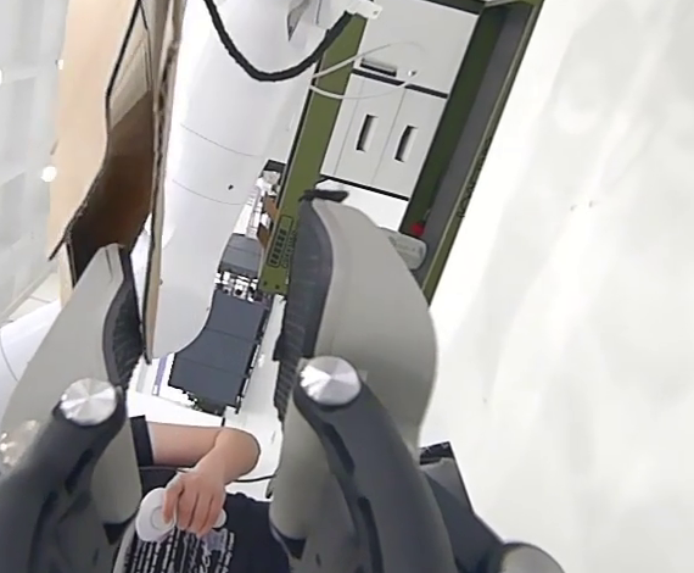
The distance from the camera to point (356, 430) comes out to 0.083 m.
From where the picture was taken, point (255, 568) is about 0.921 m away.
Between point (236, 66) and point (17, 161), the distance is 6.244 m.
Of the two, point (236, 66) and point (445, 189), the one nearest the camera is point (236, 66).
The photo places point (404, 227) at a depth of 1.494 m.
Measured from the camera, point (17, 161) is 5.510 m away.
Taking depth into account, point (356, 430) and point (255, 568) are 0.952 m apart.
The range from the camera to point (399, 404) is 0.099 m.
